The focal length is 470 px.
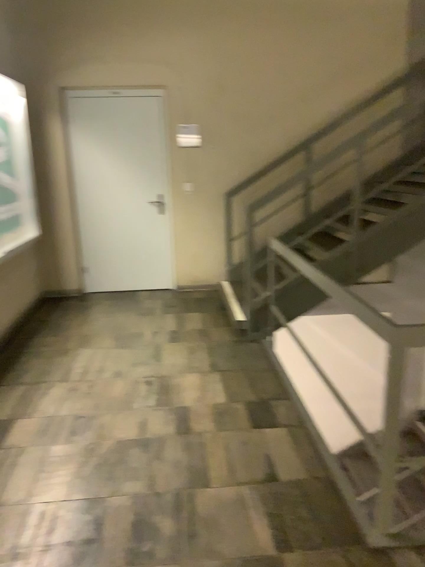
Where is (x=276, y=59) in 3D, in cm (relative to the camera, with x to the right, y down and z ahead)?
(68, -226, 490)

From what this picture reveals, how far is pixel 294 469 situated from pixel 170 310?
2.69 metres

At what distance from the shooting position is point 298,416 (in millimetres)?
2789

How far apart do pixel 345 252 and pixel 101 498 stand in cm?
266

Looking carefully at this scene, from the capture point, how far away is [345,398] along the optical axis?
2365 millimetres

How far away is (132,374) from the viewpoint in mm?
3387

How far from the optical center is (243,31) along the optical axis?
4.84m

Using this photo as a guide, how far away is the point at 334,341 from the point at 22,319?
9.51ft

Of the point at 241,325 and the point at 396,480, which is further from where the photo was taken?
the point at 241,325

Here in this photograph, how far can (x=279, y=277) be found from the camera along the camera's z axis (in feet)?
15.4

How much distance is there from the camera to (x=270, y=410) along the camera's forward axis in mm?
2865

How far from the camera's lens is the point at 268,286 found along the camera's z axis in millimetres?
4574

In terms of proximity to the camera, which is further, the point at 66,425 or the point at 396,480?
the point at 66,425

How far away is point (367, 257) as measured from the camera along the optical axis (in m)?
3.81

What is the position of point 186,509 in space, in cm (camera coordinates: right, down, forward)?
(-11, 101, 206)

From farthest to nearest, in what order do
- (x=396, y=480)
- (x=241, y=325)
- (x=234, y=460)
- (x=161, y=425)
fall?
(x=241, y=325), (x=161, y=425), (x=234, y=460), (x=396, y=480)

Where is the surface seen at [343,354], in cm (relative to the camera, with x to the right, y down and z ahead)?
(72, 42, 258)

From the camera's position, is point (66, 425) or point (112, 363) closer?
point (66, 425)

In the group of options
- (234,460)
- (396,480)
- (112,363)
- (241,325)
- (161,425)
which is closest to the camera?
(396,480)

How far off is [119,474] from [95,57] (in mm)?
4107

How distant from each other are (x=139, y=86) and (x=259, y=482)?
13.2 feet

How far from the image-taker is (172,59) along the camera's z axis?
15.8 feet

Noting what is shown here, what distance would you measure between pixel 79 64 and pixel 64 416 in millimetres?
3606
